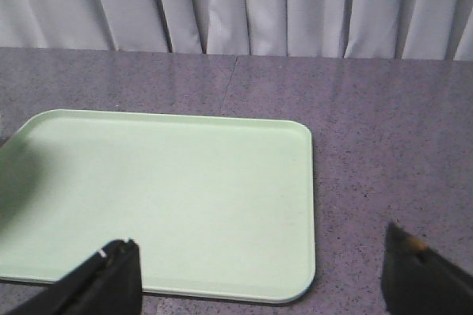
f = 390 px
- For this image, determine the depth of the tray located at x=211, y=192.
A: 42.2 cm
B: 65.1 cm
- A: 42.2 cm
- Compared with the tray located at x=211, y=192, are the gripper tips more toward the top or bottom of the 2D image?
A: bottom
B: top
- A: bottom
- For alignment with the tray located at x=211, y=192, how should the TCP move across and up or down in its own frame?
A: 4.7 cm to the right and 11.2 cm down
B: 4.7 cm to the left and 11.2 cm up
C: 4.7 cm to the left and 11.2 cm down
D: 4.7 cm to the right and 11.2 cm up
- C: 4.7 cm to the left and 11.2 cm down
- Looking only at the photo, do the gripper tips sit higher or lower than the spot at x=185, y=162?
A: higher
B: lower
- B: lower
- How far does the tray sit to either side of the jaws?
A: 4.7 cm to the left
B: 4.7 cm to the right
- A: 4.7 cm to the left
